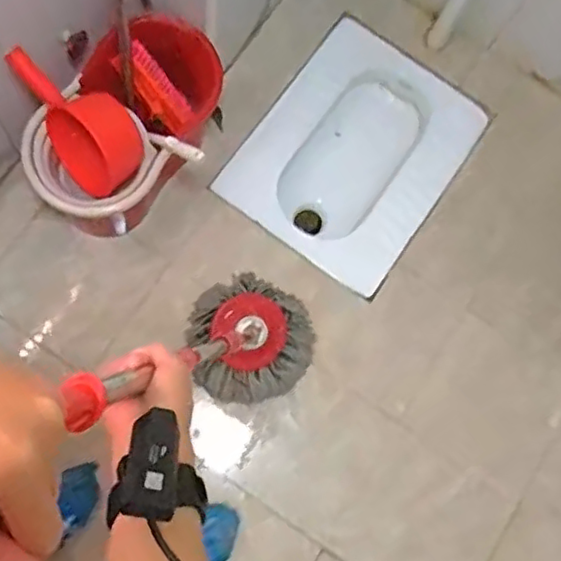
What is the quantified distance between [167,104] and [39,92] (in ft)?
0.798

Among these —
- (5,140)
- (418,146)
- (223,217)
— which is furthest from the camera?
(418,146)

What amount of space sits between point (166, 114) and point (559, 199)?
85.1 centimetres

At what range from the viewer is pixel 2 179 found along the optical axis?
4.146 feet

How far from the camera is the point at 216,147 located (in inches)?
55.12

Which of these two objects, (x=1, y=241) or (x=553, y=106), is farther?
(x=553, y=106)

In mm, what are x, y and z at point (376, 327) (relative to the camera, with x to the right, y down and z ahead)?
(199, 98, 1337)

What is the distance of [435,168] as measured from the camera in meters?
1.482

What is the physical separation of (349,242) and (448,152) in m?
0.306

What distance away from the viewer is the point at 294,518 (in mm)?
1246

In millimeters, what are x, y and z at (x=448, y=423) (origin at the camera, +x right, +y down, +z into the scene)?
(333, 285, 1283)

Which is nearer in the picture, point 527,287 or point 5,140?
point 5,140

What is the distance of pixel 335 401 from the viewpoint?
1293 mm

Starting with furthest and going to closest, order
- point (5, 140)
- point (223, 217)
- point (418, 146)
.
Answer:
point (418, 146) > point (223, 217) > point (5, 140)

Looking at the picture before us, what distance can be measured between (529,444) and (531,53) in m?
0.822

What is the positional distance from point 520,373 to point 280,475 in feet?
1.728

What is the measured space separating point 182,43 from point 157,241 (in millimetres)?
392

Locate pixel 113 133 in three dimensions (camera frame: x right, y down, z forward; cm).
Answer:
(-30.1, -26.5, 114.1)

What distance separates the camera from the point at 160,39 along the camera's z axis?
3.934ft

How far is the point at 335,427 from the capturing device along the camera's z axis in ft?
4.203

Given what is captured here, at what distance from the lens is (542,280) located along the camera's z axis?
135.3 cm

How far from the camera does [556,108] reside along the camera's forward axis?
4.693 feet

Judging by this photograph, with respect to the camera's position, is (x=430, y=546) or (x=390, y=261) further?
(x=390, y=261)
